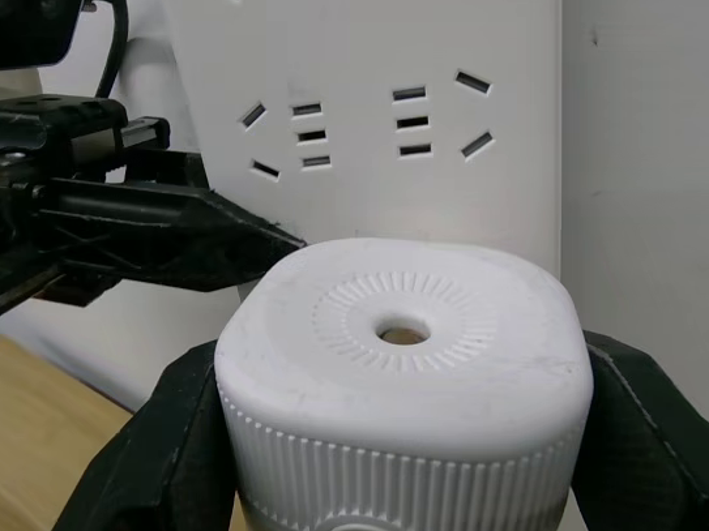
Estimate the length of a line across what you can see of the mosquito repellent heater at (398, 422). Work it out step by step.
Real size ≈ 4.9 cm
Edge pixels: (226, 422), (585, 422)
Size in pixels = 585 - 226 = 359 px
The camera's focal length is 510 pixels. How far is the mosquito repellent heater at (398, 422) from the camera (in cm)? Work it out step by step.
Distance from the camera = focal length × real size / size in pixels = 510 × 4.9 / 359 = 7.0 cm
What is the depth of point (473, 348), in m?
0.076
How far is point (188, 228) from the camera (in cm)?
12.4
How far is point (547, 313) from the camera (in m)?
0.082
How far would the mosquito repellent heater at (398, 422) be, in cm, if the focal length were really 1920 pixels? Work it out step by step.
Distance from the camera = focal length × real size / size in pixels = 1920 × 4.9 / 359 = 26.2 cm
